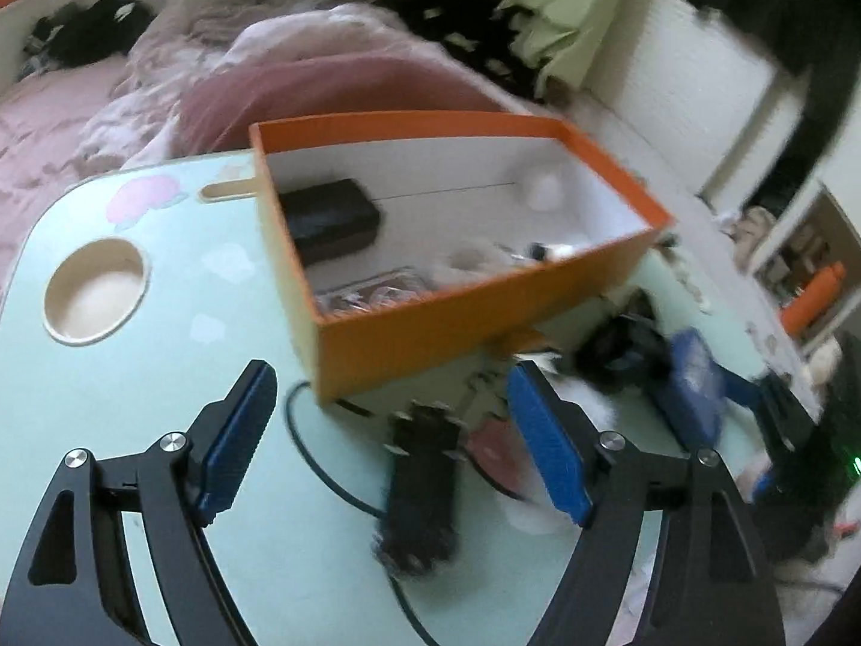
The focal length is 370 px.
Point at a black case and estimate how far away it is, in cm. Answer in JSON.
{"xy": [328, 221], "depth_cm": 18.9}
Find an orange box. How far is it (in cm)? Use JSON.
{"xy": [451, 329], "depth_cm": 15.0}
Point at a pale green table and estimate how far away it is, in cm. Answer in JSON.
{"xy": [163, 383], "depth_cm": 14.4}
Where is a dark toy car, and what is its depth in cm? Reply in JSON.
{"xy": [422, 492], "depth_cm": 12.0}
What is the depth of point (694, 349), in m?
0.172
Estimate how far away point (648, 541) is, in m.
0.122
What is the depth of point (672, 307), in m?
0.243
